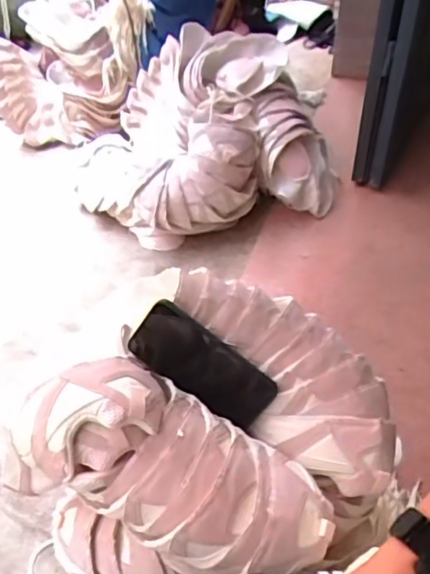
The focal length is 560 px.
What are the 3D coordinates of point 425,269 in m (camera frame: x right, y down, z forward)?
(0.513, -0.040, 1.359)

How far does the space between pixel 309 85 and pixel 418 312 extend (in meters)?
1.21

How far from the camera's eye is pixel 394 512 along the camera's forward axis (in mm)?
886

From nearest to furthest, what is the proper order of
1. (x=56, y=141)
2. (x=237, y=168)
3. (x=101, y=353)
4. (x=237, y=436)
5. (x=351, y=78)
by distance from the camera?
(x=237, y=436), (x=101, y=353), (x=237, y=168), (x=56, y=141), (x=351, y=78)

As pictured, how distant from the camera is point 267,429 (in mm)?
629

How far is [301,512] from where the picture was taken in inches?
20.53

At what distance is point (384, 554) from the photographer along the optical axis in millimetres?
326

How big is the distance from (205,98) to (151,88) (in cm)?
15.7

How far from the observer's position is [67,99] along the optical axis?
1.70 m

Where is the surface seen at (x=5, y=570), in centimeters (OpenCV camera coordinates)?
(-33.9, 45.9, 88.5)

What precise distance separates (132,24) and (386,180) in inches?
36.60

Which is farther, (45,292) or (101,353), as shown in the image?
(45,292)

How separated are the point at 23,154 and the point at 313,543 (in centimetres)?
175.4

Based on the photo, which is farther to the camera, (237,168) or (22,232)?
(22,232)

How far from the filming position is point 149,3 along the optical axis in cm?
163.5

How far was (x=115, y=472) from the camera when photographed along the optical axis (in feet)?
1.76

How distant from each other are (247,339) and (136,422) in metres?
0.17

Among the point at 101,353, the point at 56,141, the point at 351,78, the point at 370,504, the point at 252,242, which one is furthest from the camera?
the point at 351,78

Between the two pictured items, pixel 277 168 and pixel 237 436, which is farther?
pixel 277 168

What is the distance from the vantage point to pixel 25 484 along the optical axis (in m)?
0.63

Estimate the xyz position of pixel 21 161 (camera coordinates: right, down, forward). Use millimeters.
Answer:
(-653, -422, 1923)

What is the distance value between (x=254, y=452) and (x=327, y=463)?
91 millimetres

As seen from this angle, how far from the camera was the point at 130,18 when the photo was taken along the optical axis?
1636 millimetres
